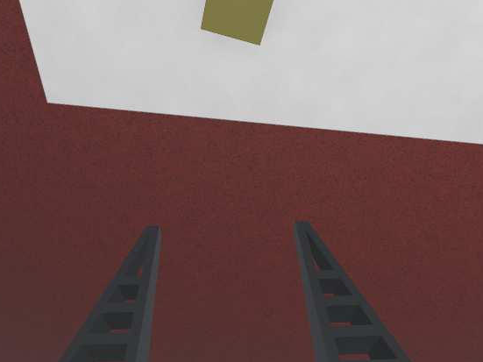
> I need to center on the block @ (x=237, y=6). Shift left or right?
right
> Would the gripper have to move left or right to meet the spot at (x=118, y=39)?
left
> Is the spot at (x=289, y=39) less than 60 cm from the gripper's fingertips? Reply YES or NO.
YES
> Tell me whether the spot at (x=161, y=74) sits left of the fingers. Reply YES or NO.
YES
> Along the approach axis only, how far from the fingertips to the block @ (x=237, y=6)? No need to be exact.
29 cm
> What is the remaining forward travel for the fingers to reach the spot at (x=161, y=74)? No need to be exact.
32 cm
